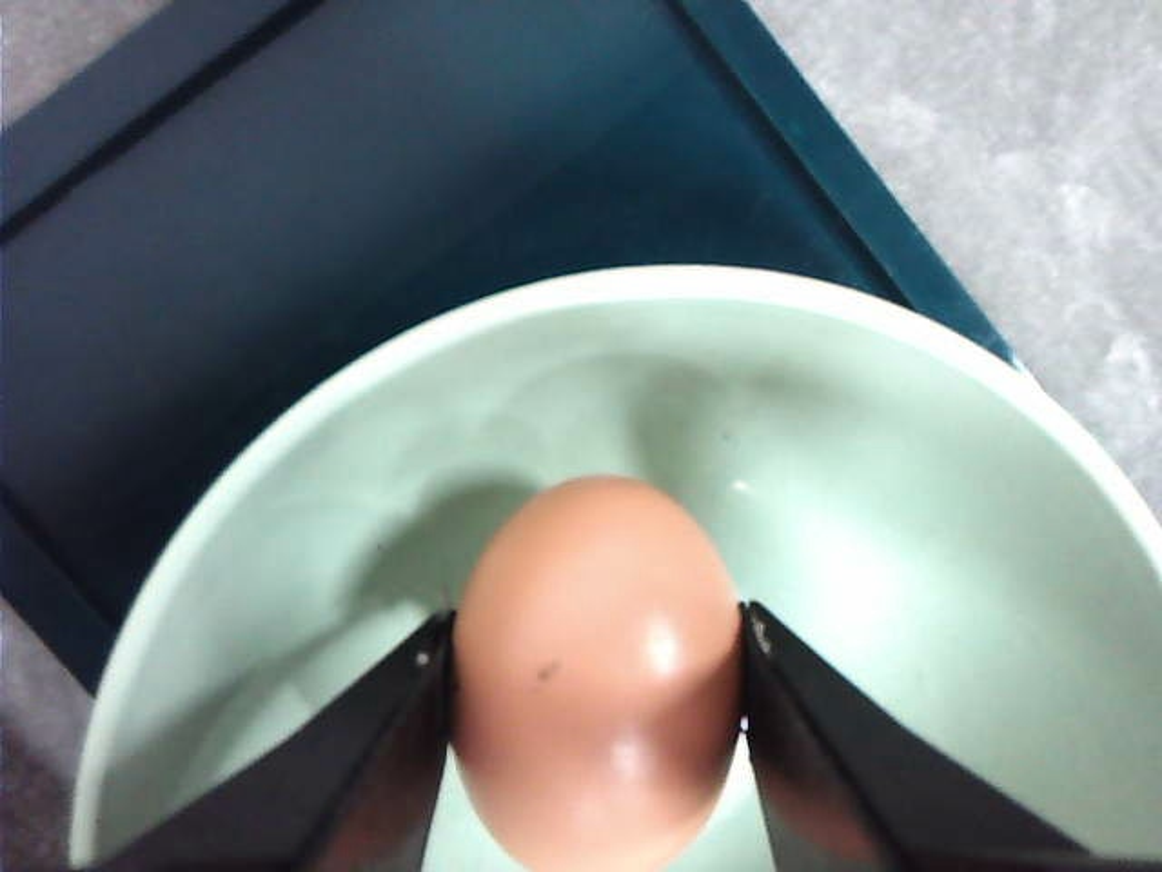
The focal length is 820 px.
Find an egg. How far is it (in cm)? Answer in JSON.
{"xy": [600, 627], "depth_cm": 10.7}
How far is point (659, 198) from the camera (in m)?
0.151
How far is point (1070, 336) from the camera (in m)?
0.161
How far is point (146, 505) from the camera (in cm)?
14.4
